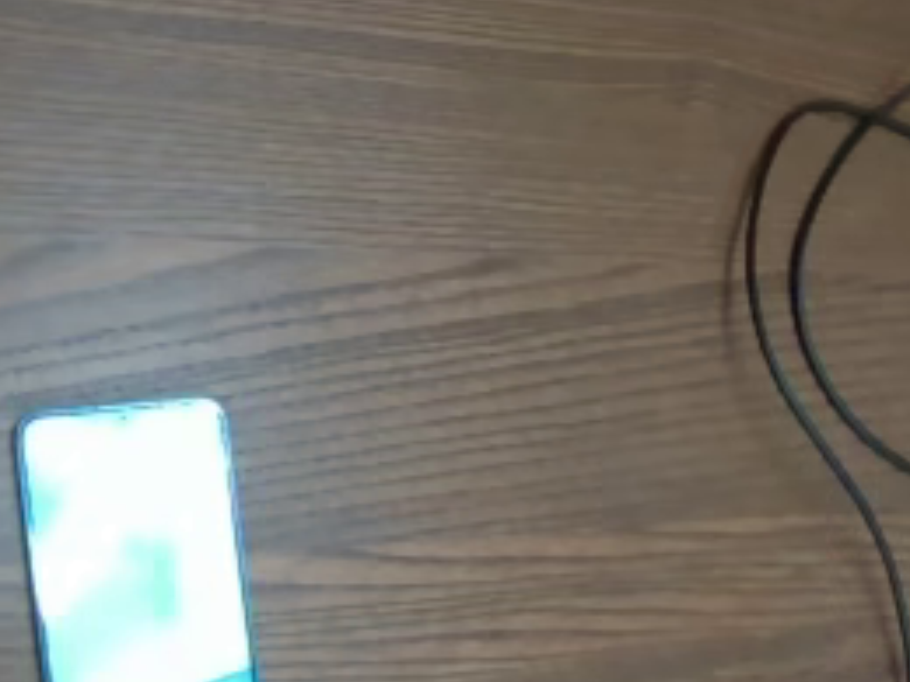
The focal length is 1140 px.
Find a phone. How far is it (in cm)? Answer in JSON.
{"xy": [124, 463], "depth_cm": 40.8}
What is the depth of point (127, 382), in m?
0.42
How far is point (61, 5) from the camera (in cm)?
42.4
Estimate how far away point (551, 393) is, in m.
0.49
